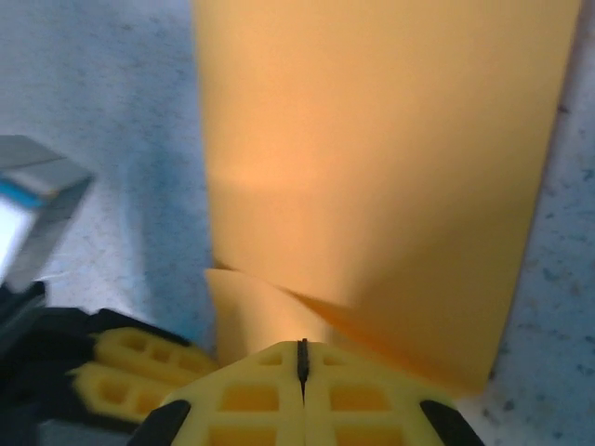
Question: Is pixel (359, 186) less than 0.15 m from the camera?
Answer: Yes.

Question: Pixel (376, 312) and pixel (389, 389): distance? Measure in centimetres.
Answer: About 3.0 cm apart.

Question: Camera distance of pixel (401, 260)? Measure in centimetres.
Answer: About 8.8 cm.

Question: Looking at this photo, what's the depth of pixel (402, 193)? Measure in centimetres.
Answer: It's roughly 8.6 cm from the lens.

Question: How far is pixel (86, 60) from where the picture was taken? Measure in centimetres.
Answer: I'd say 19.9 cm.

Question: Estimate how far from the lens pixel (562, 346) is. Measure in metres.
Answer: That's 0.068 m.

